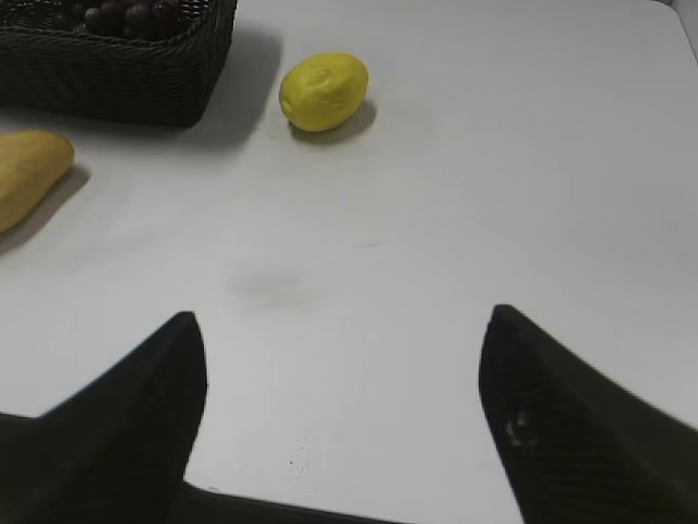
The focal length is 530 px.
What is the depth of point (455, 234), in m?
0.41
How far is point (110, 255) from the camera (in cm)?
39.2
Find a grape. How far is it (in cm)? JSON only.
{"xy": [130, 19], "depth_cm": 48.7}
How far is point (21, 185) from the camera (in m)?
0.38
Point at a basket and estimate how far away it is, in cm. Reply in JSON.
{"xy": [120, 67], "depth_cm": 39.9}
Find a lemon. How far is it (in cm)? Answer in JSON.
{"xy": [322, 91], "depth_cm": 43.7}
